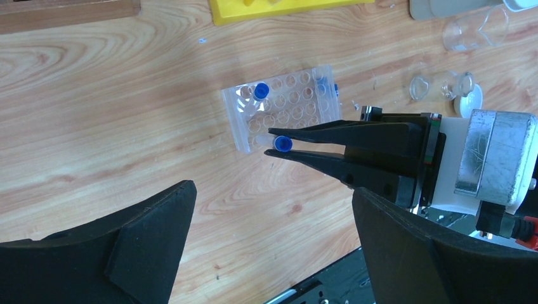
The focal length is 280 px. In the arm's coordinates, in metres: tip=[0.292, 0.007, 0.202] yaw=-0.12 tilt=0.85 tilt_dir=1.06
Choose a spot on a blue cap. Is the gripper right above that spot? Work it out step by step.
Blue cap: pixel (262, 88)
Where the gripper would land: (209, 153)
Error right in the image ≈ 0.034 m
Error up in the image ≈ 0.069 m
Image right, in the arm's axes = (cos(yaw), sin(yaw)) = (cos(-0.12), sin(-0.12)) = (0.993, -0.120)
Image up, in the arm's axes = (-sin(yaw), cos(yaw)) = (0.120, 0.993)
Move = error right × image right + error up × image up = 0.034 × (0.993, -0.120) + 0.069 × (0.120, 0.993) = (0.042, 0.064) m
New position = tip + move = (0.292, 0.007) + (0.042, 0.064) = (0.334, 0.071) m
Length of the move = √(0.042² + 0.064²) = 0.077 m
Lined up (within 0.02 m)? 0.077 ≥ 0.02, so no
